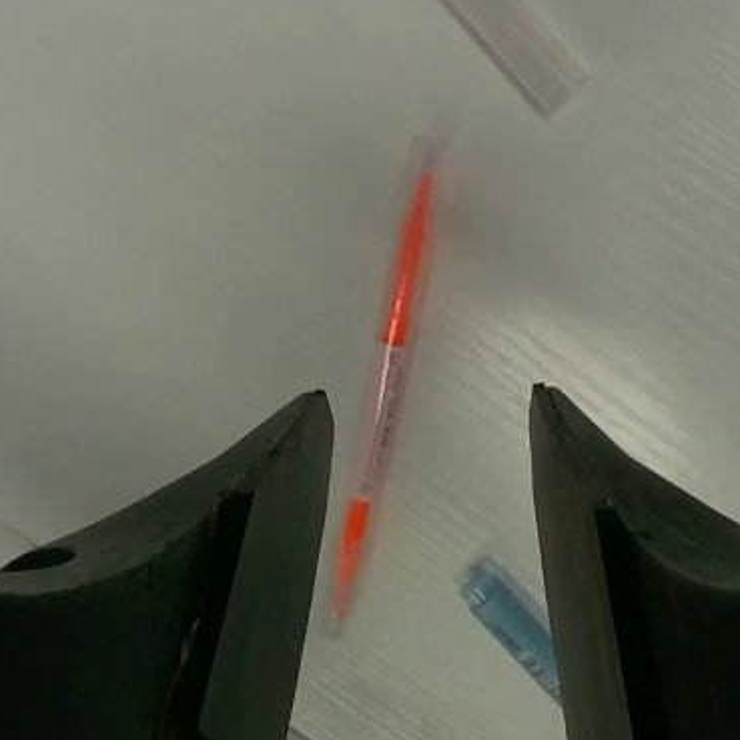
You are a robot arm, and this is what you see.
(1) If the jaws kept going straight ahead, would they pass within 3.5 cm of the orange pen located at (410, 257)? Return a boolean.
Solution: True
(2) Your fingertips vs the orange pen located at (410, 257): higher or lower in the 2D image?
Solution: Lower
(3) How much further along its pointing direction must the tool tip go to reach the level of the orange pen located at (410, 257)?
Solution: Approximately 0.059 m
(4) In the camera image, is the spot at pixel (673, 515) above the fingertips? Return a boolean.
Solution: False
